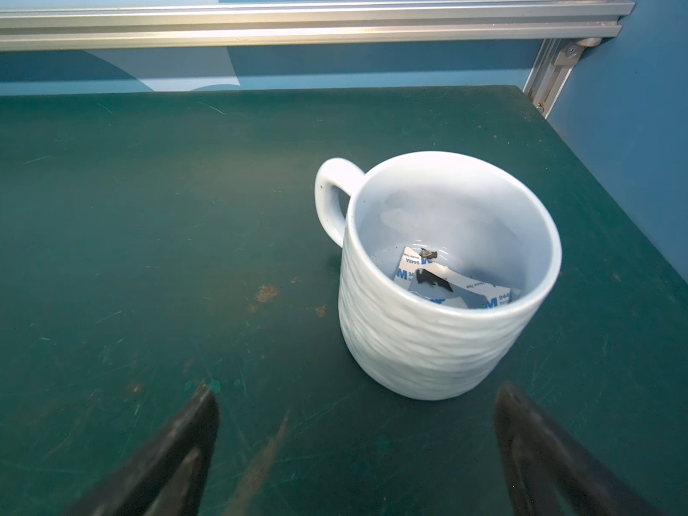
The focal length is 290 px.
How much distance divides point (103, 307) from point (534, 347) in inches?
11.06

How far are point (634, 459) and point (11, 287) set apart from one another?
392 millimetres

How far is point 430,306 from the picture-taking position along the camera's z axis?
0.104 m

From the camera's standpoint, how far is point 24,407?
170mm

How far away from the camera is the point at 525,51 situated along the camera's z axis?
14.10 inches

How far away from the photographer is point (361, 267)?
0.386 ft

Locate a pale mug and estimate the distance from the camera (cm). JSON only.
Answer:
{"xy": [437, 340], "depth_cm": 11.3}

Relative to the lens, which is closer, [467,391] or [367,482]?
[367,482]

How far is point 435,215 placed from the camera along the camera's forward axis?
0.181m

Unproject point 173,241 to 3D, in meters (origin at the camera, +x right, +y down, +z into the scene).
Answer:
(-0.136, -0.014, 0.234)

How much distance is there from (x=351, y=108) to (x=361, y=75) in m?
0.061

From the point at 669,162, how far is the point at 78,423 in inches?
19.03

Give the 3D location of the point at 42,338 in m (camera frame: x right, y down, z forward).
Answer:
(-0.190, 0.047, 0.192)

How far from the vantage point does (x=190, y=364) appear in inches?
7.10

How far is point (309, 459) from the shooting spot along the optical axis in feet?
0.501

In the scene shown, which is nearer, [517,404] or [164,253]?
[517,404]

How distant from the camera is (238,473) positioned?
0.495 ft
